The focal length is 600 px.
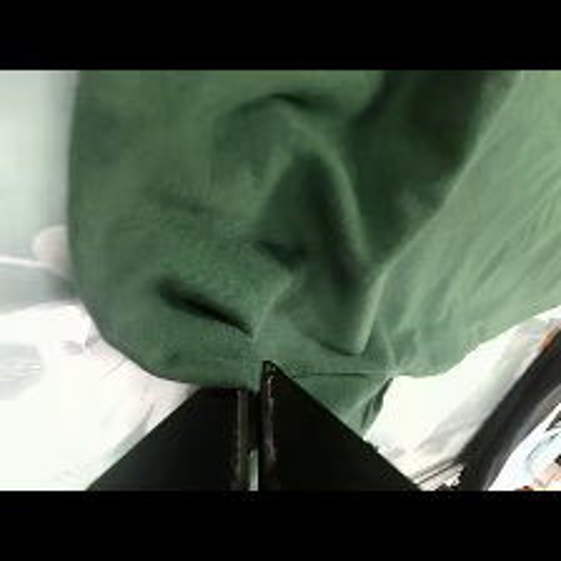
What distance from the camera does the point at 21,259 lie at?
0.125 metres

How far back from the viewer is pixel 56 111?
11.1 centimetres

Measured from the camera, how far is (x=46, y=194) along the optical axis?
12.0 cm

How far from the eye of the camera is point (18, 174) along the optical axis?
0.373ft

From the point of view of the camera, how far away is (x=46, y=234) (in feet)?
0.412

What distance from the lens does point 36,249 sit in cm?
12.6
